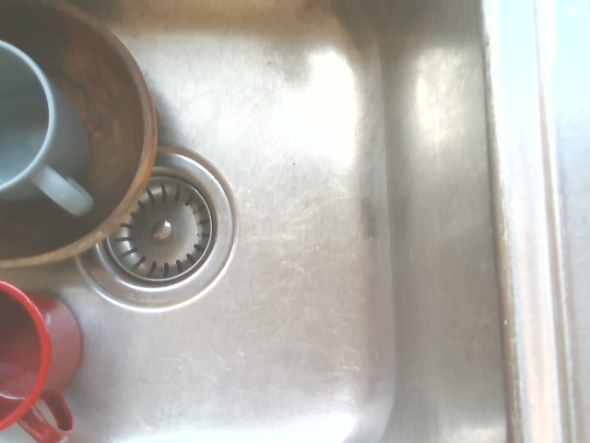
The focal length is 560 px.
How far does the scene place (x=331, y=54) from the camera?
1.250ft

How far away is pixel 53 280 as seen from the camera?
0.368 m

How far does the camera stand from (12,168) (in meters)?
0.360

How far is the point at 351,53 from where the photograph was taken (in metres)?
0.379

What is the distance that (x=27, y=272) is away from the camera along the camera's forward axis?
368mm

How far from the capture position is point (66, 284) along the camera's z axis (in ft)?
1.206

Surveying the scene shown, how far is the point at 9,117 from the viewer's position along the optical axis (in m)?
0.360

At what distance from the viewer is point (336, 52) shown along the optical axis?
382mm
